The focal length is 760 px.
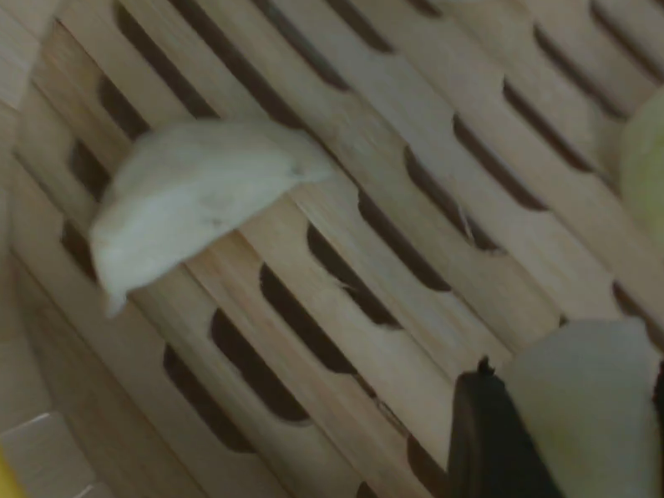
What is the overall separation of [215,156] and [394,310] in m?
0.05

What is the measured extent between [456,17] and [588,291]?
65 mm

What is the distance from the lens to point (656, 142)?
0.523ft

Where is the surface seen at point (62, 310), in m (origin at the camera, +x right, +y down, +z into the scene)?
(-0.060, 0.014, 0.166)

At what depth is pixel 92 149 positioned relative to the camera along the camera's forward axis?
16.8 centimetres

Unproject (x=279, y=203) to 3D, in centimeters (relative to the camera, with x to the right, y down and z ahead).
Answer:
(-1.1, -1.0, 16.4)

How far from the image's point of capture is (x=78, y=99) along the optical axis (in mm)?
168

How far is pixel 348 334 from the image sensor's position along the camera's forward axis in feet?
0.53

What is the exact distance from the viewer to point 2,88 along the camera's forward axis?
159 millimetres

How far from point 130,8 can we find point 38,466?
0.10 m

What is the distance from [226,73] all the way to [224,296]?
0.163 feet

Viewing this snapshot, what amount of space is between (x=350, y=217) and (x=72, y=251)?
6.3 cm

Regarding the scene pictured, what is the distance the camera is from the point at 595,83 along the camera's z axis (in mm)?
166

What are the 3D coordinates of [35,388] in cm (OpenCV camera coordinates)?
(-6.4, 3.0, 16.1)

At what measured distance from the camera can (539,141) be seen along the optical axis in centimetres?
16.4

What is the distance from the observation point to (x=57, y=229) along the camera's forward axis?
0.17 meters

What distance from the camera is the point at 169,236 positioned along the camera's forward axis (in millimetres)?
153

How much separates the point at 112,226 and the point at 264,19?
5.8 cm
